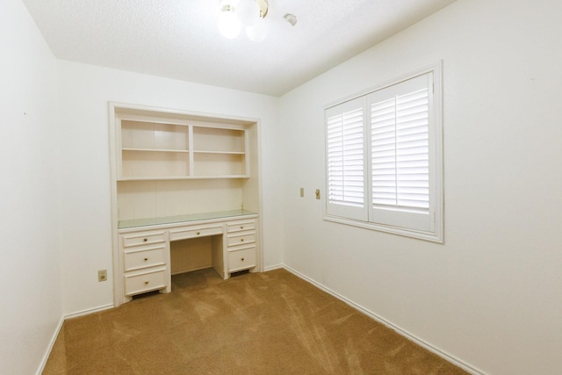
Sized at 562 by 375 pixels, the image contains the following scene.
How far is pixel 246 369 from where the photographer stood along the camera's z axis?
5.66ft

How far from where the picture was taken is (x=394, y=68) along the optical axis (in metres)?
2.07

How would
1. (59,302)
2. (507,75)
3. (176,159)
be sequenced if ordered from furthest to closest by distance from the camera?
1. (176,159)
2. (59,302)
3. (507,75)

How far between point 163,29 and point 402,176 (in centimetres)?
222

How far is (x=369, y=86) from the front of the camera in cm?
229

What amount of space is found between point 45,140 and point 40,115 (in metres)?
0.20

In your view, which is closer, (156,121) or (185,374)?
(185,374)

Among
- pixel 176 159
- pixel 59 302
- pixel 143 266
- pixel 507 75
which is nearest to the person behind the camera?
pixel 507 75

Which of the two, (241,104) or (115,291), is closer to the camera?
(115,291)

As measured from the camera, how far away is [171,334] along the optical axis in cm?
214

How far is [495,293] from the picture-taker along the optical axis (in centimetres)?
153

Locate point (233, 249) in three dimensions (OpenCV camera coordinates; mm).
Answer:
(-634, 826, 3316)

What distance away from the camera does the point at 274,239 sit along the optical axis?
3676mm

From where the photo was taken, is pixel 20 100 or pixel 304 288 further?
pixel 304 288

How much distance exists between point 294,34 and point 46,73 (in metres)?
2.10

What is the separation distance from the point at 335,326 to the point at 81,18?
3.14 metres

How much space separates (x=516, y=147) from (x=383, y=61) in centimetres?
122

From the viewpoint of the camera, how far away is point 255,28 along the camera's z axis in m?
1.61

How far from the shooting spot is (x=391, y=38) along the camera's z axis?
2.09 metres

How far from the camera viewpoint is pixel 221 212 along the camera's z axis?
11.8 feet

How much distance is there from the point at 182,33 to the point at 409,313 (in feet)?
9.54

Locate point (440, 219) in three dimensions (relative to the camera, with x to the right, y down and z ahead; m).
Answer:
(1.14, 0.23, 1.79)

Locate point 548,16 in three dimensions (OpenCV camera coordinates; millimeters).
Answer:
(1396, -894, 1308)
